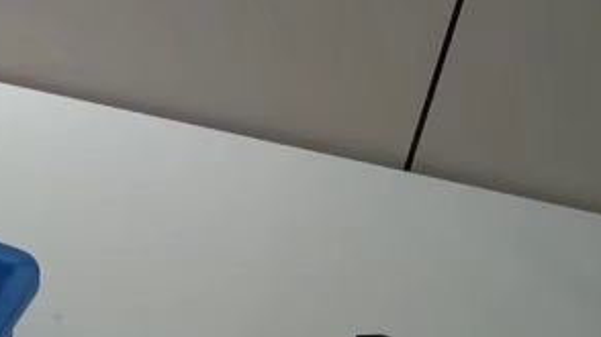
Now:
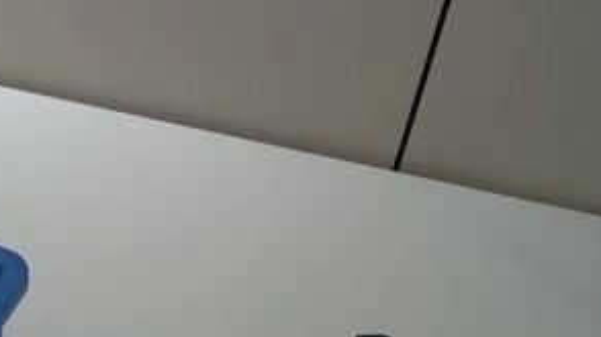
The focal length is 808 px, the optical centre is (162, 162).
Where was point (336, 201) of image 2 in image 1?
[346, 201]
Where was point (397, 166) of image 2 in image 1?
[408, 166]
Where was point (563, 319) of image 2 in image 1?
[576, 322]
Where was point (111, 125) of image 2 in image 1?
[121, 124]
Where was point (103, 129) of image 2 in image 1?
[112, 128]
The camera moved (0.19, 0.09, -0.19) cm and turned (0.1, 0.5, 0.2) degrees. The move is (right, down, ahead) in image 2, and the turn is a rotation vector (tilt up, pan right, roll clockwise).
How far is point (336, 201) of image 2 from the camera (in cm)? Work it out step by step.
Match in image 1: (346, 201)
Lens distortion: small
Corrected for the turn = (346, 201) rotated by (-0.1, -0.5, -0.2) degrees = (339, 202)
Disparity in x = 339 − 336 = 3 px, too small to triangulate
Depth ≈ 50.6 cm
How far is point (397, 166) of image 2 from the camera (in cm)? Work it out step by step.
Match in image 1: (408, 166)
Lens distortion: small
Corrected for the turn = (408, 166) rotated by (-0.1, -0.5, -0.2) degrees = (400, 167)
Disparity in x = 400 − 397 = 3 px, too small to triangulate
Depth ≈ 55.3 cm
